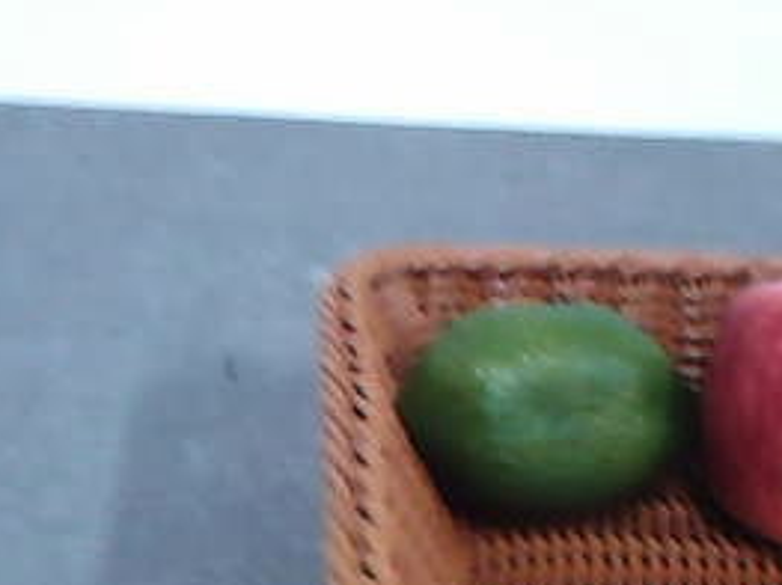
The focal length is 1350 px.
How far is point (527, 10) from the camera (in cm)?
69.5
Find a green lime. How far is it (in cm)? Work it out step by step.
Pixel: (536, 405)
Endpoints: (542, 304), (542, 512)
Apparent size = 512 − 304 = 208 px
Actual size ≈ 5.6 cm
Depth = focal length × actual size / apparent size = 1350 × 5.6 / 208 = 36.3 cm
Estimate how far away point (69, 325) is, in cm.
47.7
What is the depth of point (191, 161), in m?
0.636
